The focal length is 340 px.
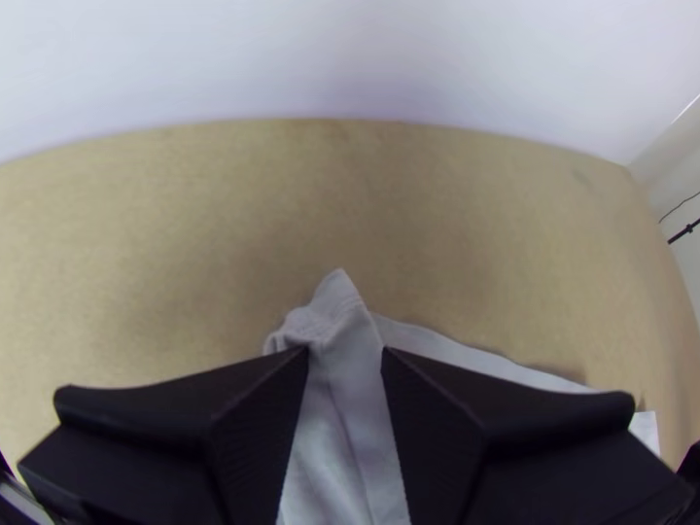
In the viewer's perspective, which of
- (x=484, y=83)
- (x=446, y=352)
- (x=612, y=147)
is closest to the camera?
(x=446, y=352)

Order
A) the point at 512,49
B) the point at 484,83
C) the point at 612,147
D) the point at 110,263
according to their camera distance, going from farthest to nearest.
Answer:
the point at 612,147 > the point at 484,83 > the point at 512,49 > the point at 110,263

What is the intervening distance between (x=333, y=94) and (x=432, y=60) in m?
0.07

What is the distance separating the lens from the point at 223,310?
13.0cm

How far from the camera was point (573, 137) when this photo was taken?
359 millimetres

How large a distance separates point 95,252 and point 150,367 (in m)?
0.06

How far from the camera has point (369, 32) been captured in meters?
0.16

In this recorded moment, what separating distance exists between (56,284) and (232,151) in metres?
0.11

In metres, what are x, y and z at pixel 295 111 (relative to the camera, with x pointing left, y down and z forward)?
(0.036, -0.099, 0.202)

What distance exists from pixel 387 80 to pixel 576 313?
0.22 meters

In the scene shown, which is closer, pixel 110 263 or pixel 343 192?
pixel 110 263

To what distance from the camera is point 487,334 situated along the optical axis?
0.17 m

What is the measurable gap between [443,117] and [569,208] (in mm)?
149

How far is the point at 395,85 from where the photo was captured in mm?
211

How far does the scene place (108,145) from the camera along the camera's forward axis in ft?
0.47

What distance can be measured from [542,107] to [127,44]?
35.9 cm

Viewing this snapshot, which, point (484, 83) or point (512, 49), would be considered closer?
point (512, 49)

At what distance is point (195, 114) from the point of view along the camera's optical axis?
0.17m

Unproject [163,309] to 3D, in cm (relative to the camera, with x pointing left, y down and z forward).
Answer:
(7.6, 1.9, 12.1)

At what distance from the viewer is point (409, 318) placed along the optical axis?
0.16m

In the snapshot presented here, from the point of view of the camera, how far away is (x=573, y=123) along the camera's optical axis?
0.33 meters

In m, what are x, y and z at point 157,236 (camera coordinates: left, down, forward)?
(0.086, -0.012, 0.133)

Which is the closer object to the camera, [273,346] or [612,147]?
[273,346]
